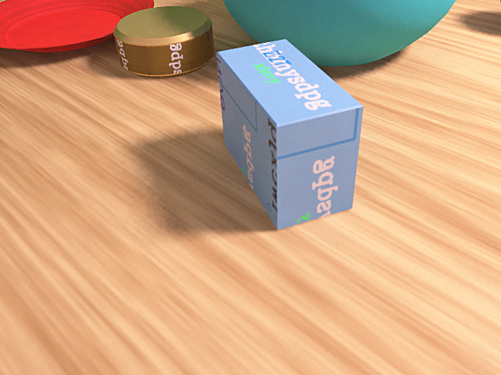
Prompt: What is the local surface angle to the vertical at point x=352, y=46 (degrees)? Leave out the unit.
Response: 35

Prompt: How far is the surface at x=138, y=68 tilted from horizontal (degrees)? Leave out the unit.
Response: 90

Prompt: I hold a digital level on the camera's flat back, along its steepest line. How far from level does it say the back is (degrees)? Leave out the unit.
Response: 52

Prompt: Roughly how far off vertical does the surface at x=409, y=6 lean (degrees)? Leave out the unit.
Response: 10

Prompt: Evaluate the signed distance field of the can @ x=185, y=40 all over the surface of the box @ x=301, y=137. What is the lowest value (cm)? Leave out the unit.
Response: 11.2

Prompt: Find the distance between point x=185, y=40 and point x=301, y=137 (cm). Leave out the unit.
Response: 20.7

